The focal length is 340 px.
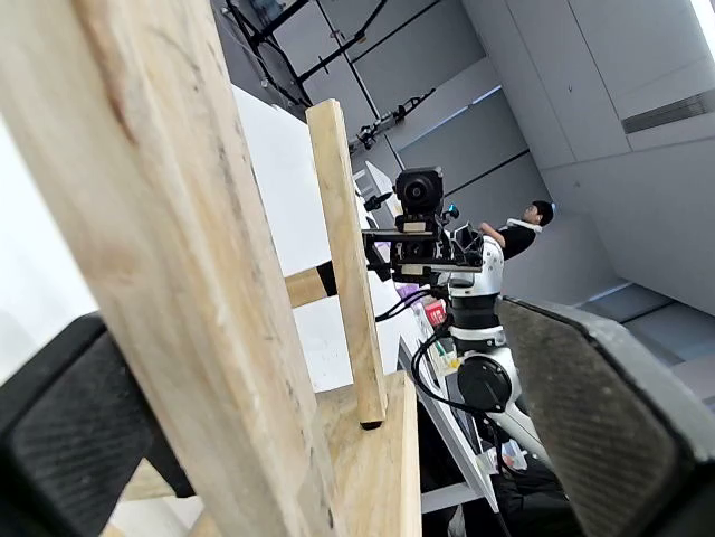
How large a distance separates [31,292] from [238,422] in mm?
226

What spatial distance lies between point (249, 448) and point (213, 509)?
0.018 m

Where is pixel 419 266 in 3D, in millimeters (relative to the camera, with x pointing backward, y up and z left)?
(-324, 19, -58)

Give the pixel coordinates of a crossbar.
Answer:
(304, 285)

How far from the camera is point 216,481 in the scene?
64mm

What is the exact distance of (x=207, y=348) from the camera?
2.41 inches

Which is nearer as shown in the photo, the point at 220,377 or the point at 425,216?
the point at 220,377

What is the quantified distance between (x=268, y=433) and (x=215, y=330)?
24mm

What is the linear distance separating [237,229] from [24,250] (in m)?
0.231

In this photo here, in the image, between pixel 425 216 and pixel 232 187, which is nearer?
pixel 232 187

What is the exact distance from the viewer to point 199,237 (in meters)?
0.057

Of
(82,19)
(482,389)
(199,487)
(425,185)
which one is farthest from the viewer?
(482,389)

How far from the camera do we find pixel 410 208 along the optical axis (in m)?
0.319

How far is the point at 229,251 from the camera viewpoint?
0.065 meters

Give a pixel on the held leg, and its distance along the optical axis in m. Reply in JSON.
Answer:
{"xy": [169, 281], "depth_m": 0.057}

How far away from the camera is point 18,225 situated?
212 mm

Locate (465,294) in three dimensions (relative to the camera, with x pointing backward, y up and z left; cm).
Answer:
(-41.7, -1.0, -13.1)

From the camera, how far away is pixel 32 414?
4.6 cm

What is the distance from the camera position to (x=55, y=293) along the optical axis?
0.708 feet
